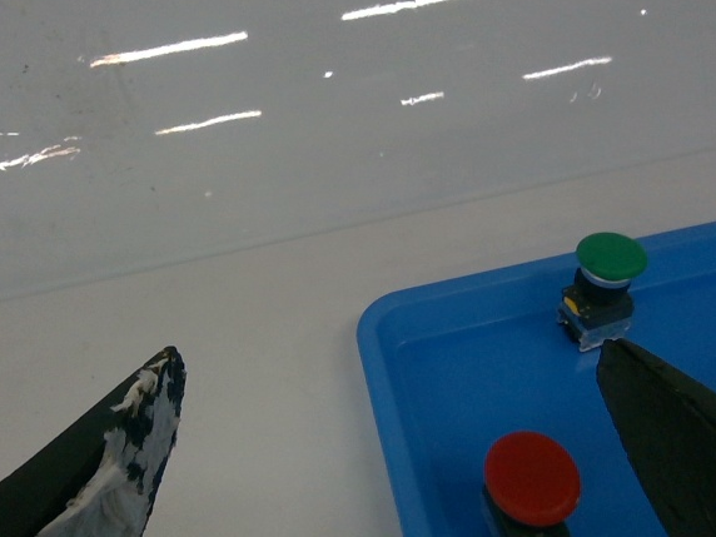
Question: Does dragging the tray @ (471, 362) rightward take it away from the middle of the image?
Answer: Yes.

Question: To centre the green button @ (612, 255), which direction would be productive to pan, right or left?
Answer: Right.

